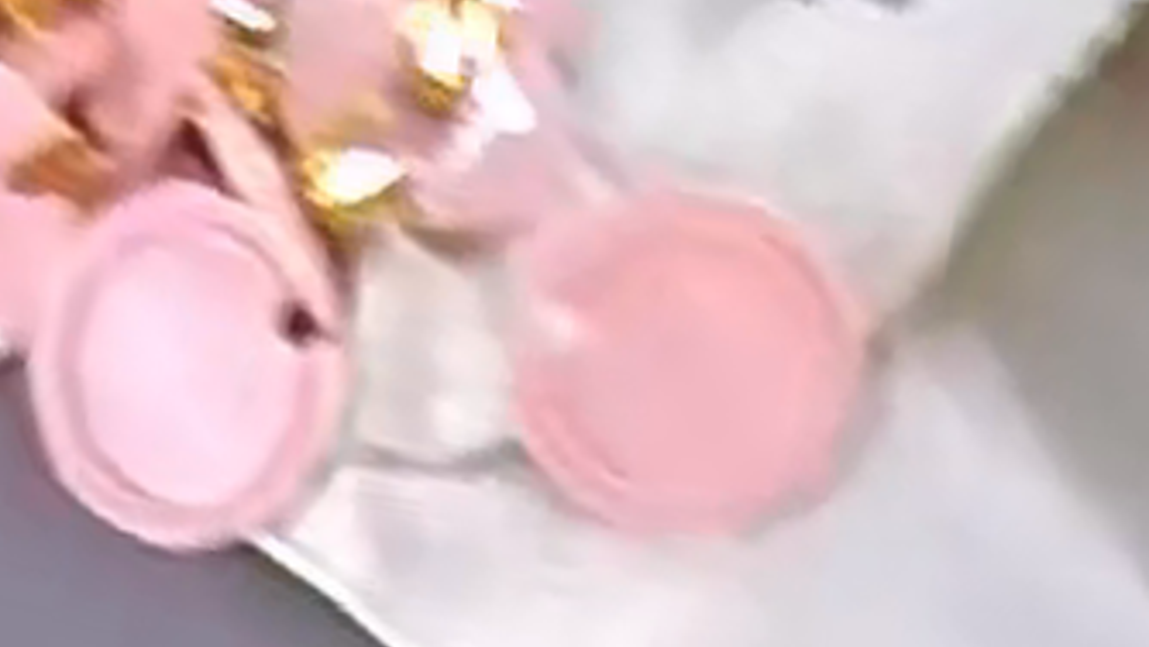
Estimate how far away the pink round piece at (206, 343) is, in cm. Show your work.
Edges: (186, 181), (186, 552)
True span ≈ 8.3 cm
Span in the image = 552 − 181 = 371 px
Focal length ≈ 2730 px
Distance = focal length × true span ÷ span in the image = 2730 × 8.3 ÷ 371 = 61.1 cm
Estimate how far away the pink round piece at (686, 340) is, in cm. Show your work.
Edges: (510, 359), (865, 359)
True span ≈ 8.0 cm
Span in the image = 865 − 510 = 355 px
Distance = focal length × true span ÷ span in the image = 2730 × 8.0 ÷ 355 = 61.5 cm
